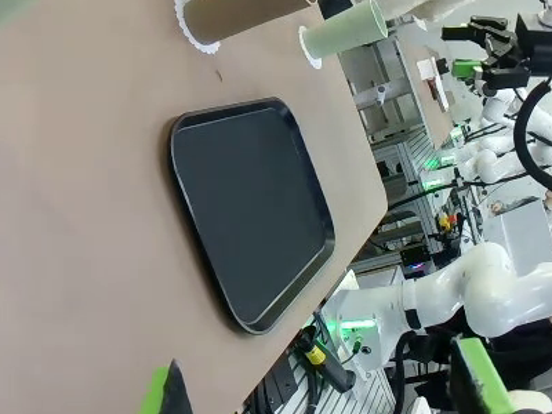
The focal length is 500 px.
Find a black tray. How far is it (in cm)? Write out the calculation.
Location: (240, 164)
Edge pixels: (219, 109), (290, 301)
Apparent size = sqrt((290 - 219)^2 + (301 - 109)^2) = 205 px
Actual size ≈ 26.2 cm
Distance = focal length * actual size / apparent size = 500 * 26.2 / 205 = 63.9 cm
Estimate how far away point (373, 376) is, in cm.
115.2
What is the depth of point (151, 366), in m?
0.395
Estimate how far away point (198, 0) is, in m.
0.604
